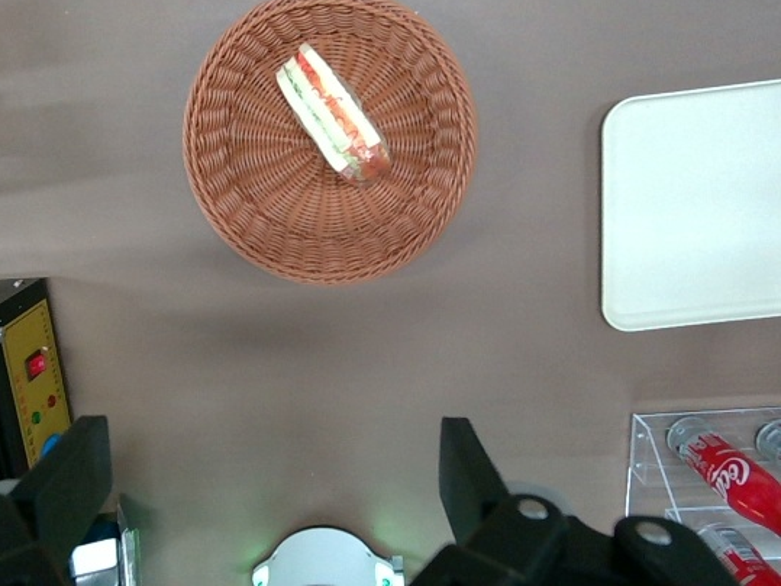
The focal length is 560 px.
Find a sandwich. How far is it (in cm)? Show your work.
Position in the image: (332, 113)
Edges: (307, 131), (355, 99)
Apparent span = sqrt((355 - 307)**2 + (131 - 99)**2) = 58 px
Physical span ~ 5.2 cm
Distance = focal length * physical span / apparent span = 560 * 5.2 / 58 = 50.2 cm
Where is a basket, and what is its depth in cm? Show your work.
Position in the image: (247, 180)
Edges: (183, 134), (475, 134)
Apparent span = 475 - 183 = 292 px
Physical span ~ 29.1 cm
Distance = focal length * physical span / apparent span = 560 * 29.1 / 292 = 55.8 cm
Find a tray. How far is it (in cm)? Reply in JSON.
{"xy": [694, 202], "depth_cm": 61.7}
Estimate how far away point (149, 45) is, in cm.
59.6
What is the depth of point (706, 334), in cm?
65.6
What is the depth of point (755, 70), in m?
0.584
